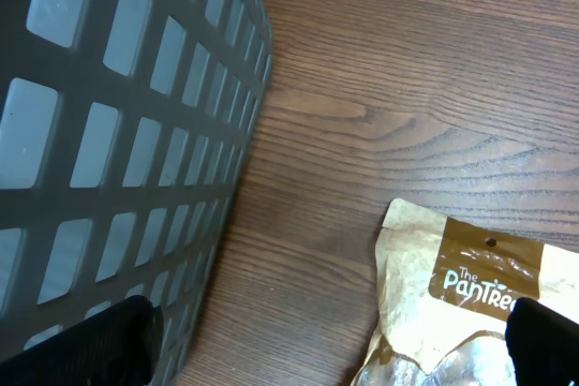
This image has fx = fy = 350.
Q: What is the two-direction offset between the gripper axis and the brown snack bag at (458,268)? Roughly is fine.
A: 9 cm right and 8 cm down
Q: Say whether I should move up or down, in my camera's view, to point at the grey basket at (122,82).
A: Up
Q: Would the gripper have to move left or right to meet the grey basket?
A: Left
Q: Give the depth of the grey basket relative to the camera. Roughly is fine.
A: 11 cm
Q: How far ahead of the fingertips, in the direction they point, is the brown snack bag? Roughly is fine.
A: 12 cm
